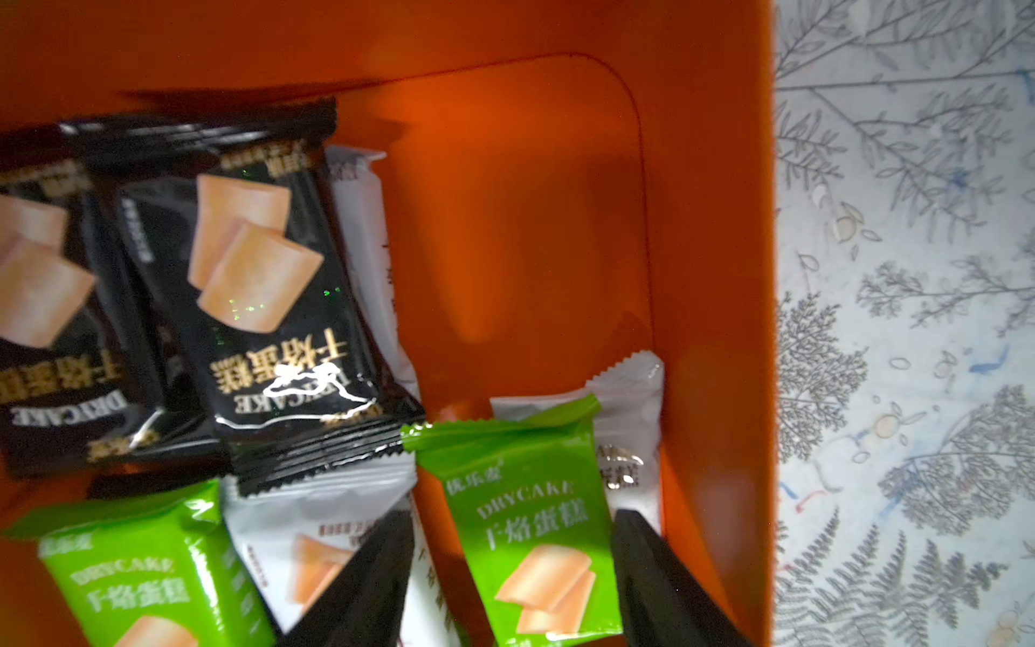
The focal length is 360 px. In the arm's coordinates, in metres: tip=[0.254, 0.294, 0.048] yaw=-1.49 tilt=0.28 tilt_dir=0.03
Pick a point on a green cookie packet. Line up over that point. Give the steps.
Green cookie packet: at (532, 560)
Going straight down, the gripper lands at: (514, 518)
Gap right in the picture ≈ 0.005 m
Gap up in the picture ≈ -0.012 m
Picture right, in the arm's axes = (cos(yaw), sin(yaw)) = (cos(-1.49), sin(-1.49)) = (0.081, -0.997)
Picture up, in the arm's axes = (-sin(yaw), cos(yaw)) = (0.997, 0.081)
Move = gap right × picture right + gap up × picture up = 0.005 × (0.081, -0.997) + (-0.012) × (0.997, 0.081) = (-0.012, -0.006) m
Target = tip + move = (0.254, 0.294) + (-0.012, -0.006) = (0.242, 0.288) m
Distance to move = √((-0.012)² + (-0.006)²) = 0.013 m
Lined up already (within 0.02 m)? 0.013 < 0.02, so yes
